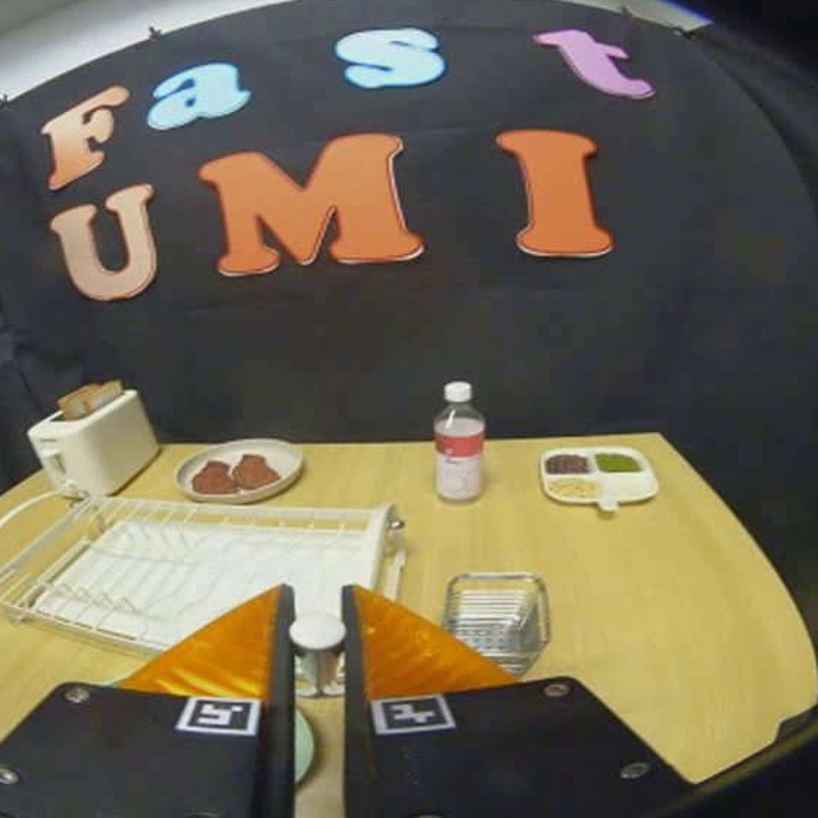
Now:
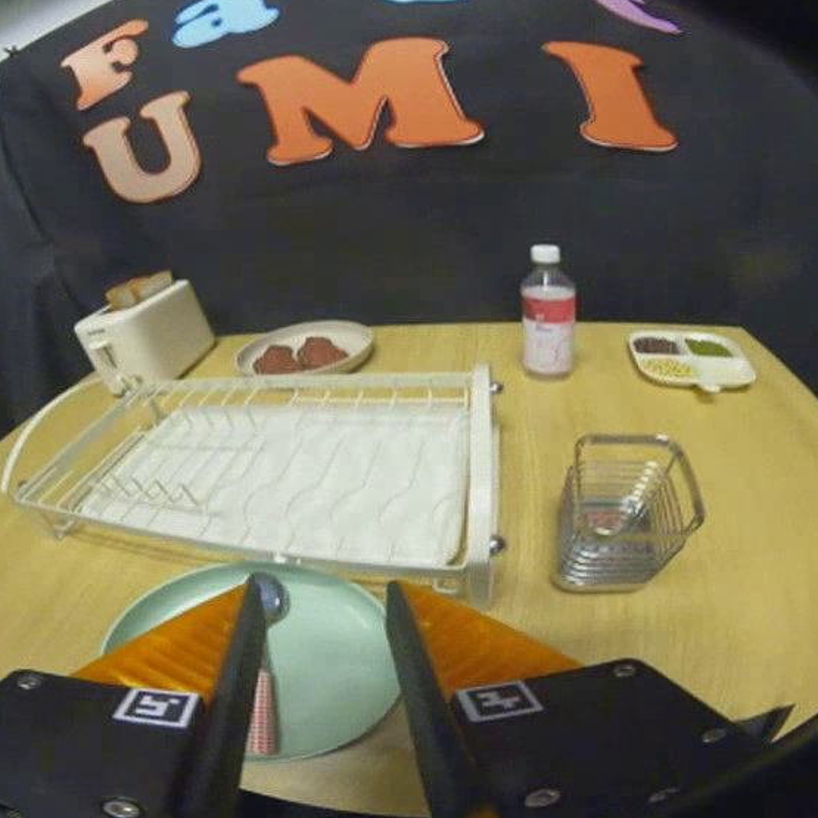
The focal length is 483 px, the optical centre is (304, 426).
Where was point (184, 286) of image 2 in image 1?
[133, 397]
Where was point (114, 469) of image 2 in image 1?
[64, 573]
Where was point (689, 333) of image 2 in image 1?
[601, 447]
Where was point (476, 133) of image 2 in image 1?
[415, 248]
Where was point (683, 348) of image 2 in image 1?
[592, 464]
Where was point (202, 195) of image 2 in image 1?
[156, 300]
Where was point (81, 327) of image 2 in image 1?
[35, 433]
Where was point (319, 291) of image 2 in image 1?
[256, 406]
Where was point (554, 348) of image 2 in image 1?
[463, 477]
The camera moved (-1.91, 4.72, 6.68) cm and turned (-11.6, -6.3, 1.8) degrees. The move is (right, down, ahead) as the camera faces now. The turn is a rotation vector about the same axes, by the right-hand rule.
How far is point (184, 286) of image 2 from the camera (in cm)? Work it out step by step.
Match in image 1: (133, 397)
Lens distortion: too large to triangulate
Estimated depth ≈ 74.6 cm
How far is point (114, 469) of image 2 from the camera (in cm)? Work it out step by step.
Match in image 1: (64, 573)
Lens distortion: too large to triangulate
Estimated depth ≈ 53.5 cm
